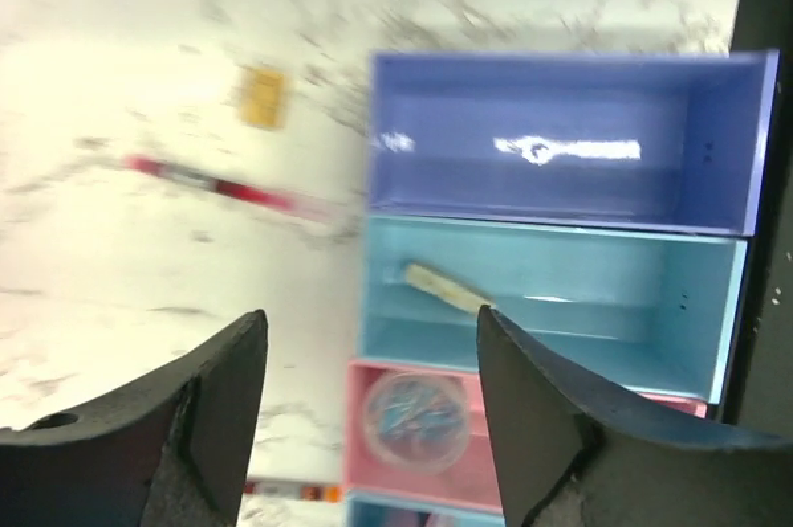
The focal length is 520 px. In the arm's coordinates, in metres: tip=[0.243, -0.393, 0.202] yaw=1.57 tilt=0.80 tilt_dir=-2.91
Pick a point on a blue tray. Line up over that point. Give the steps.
Blue tray: at (635, 142)
Where the gripper would land: (440, 258)
Offset right in the image ≈ 0.108 m
Offset up in the image ≈ 0.067 m
Image right, in the arm's axes = (cos(yaw), sin(yaw)) = (cos(1.57), sin(1.57)) = (0.001, 1.000)
Image up, in the arm's axes = (-sin(yaw), cos(yaw)) = (-1.000, 0.001)
Move = offset right × image right + offset up × image up = 0.108 × (0.001, 1.000) + 0.067 × (-1.000, 0.001) = (-0.067, 0.108) m
Target = tip + move = (0.243, -0.393) + (-0.067, 0.108) = (0.176, -0.285) m
Length of the move = √((-0.067)² + 0.108²) = 0.127 m
Lined up before the move (within 0.02 m)? 0.127 ≥ 0.02, so no
